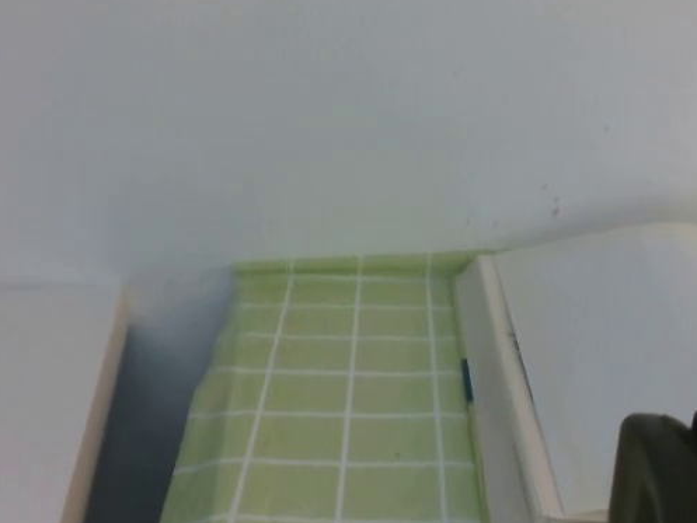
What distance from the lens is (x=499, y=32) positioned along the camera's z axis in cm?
54.2

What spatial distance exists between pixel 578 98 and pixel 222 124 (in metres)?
0.24

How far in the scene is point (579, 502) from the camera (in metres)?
0.37

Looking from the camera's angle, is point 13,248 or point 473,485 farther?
point 13,248

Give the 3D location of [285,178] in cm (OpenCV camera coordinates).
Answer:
(-4.5, -5.9, 59.7)

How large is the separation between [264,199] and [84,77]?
0.14 meters

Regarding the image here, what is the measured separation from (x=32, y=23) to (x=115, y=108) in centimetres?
7.1

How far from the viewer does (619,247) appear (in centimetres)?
56.4

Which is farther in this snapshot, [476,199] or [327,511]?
[476,199]

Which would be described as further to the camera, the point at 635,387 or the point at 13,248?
the point at 13,248

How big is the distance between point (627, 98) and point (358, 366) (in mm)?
255

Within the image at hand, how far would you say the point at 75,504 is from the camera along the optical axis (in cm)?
45.4

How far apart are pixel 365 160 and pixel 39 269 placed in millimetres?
257

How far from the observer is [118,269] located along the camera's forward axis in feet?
2.09

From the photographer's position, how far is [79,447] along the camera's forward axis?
19.18 inches

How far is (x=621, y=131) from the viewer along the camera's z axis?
1.920 feet

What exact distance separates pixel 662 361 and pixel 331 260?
263 millimetres

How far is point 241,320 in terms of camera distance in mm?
586

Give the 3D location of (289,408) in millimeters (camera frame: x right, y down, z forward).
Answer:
(-35, 87, 497)

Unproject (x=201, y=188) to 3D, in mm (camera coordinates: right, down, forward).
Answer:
(-104, -52, 599)

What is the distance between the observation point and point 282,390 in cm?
51.4
